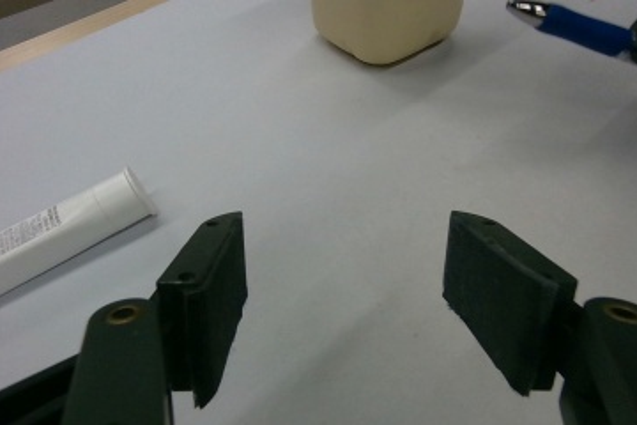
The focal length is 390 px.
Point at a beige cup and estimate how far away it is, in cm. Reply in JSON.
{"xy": [384, 30], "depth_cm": 22.9}
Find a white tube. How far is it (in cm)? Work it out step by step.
Pixel: (16, 254)
Opposite edges: (30, 217), (55, 264)
Apparent size = √((55 − 30)² + (264 − 217)²) = 53 px
True size ≈ 2.4 cm
Depth = focal length × true size ÷ apparent size = 390 × 2.4 ÷ 53 = 17.7 cm
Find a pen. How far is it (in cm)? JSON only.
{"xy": [591, 32], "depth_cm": 16.9}
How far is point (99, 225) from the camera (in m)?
0.177
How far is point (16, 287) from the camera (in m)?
0.177
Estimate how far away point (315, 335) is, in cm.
15.1
